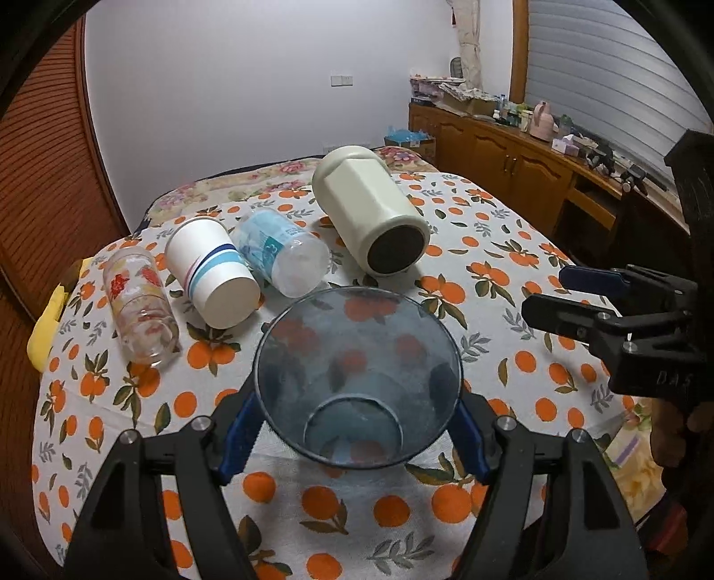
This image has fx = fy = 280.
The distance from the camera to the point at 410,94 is one hundred eighty-one centimetres.
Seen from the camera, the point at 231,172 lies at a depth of one hundred twenty centimetres.
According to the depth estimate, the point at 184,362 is eighteen centimetres from the camera.
